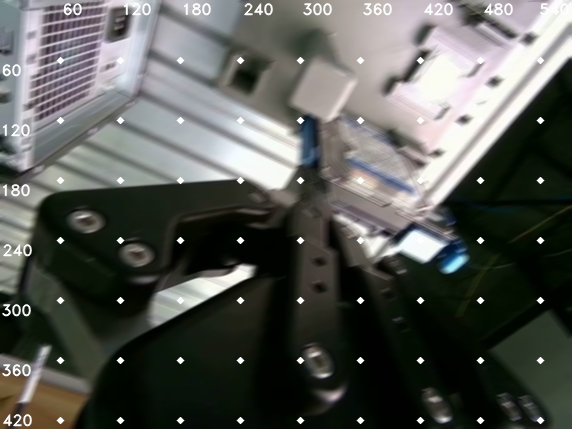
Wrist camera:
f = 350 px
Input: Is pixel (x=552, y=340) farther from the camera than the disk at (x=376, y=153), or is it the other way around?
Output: pixel (x=552, y=340)
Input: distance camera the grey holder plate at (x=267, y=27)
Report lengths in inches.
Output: 11.8
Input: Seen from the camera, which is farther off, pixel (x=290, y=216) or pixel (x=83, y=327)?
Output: pixel (x=290, y=216)
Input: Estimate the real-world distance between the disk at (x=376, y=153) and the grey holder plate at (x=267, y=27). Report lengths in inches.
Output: 5.7
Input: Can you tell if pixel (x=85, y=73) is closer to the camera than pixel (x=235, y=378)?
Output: No.
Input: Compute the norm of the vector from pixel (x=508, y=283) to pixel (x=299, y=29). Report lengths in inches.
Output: 62.9
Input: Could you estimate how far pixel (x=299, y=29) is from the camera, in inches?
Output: 11.8
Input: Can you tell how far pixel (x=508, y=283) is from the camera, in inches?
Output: 59.2
